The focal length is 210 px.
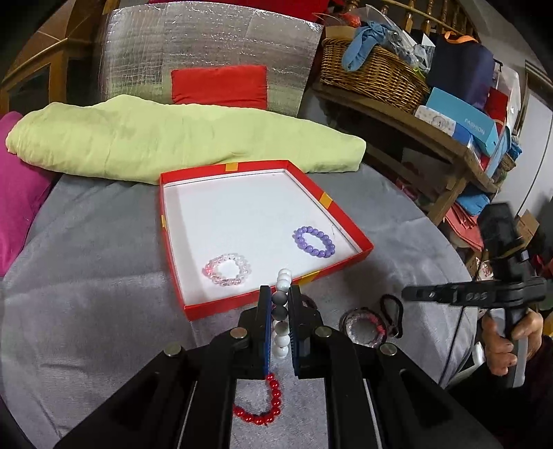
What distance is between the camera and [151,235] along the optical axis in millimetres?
263

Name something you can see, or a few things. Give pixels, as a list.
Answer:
- white bead bracelet [282, 313]

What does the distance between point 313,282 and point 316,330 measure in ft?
0.616

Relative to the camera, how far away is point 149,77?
0.583 meters

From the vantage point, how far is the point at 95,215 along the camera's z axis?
0.837 ft

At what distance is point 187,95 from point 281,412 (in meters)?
0.975

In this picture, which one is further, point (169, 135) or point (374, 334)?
point (169, 135)

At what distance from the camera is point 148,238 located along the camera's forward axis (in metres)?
0.257

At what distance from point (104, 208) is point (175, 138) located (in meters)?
0.188

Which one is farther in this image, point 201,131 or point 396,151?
point 396,151

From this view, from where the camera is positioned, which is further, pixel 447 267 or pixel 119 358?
pixel 447 267

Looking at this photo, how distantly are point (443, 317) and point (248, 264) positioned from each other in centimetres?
33.4

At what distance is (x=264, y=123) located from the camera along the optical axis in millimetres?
480

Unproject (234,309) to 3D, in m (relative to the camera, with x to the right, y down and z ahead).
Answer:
(-0.045, 0.078, 0.214)

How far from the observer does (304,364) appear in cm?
6.3

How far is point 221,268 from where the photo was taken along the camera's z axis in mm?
244

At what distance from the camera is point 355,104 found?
69.3 centimetres

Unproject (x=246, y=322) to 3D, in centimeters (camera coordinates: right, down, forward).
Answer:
(-1.3, 3.8, 9.0)
